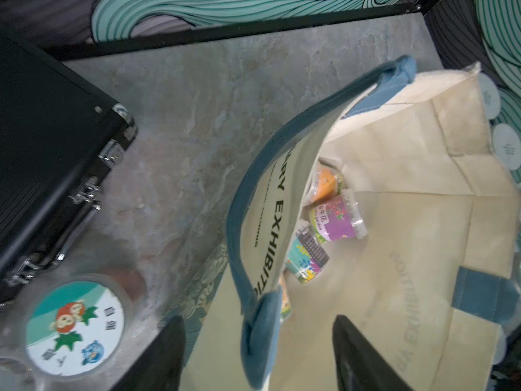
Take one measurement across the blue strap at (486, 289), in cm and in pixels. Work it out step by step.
Physical span: about 3.9 cm
Opposite edges: (479, 316), (491, 274)
Apparent span = sqrt((491 - 479)^2 + (316 - 274)^2) = 44 px
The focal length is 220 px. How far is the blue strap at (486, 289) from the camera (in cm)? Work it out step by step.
Distance from the camera = focal length * physical span / apparent span = 220 * 3.9 / 44 = 19.5 cm
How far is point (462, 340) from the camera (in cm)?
21.1
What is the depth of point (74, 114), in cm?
24.0
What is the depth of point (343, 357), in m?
0.09
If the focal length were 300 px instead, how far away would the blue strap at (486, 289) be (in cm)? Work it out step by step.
Distance from the camera = focal length * physical span / apparent span = 300 * 3.9 / 44 = 26.6 cm
